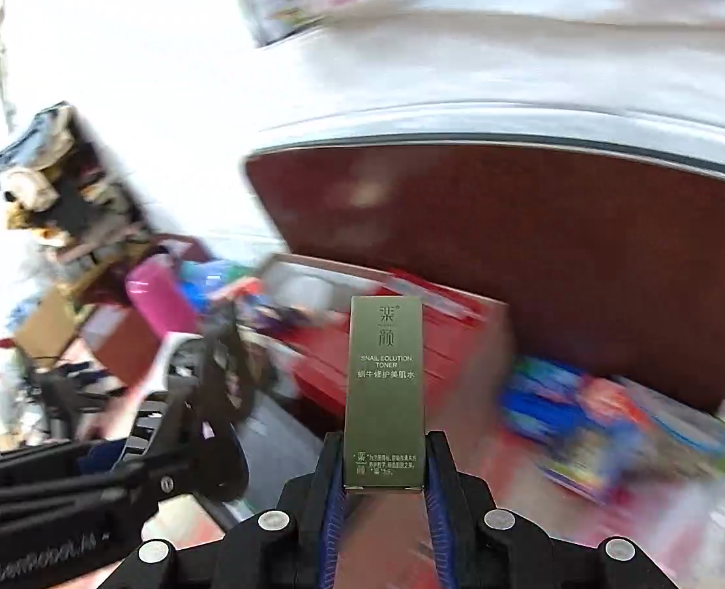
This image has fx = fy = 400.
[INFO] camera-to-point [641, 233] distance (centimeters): 18.8
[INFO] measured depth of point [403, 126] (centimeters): 27.1
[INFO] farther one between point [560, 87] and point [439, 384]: point [439, 384]
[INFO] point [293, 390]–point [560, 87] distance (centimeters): 27.4
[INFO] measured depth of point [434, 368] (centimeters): 29.1
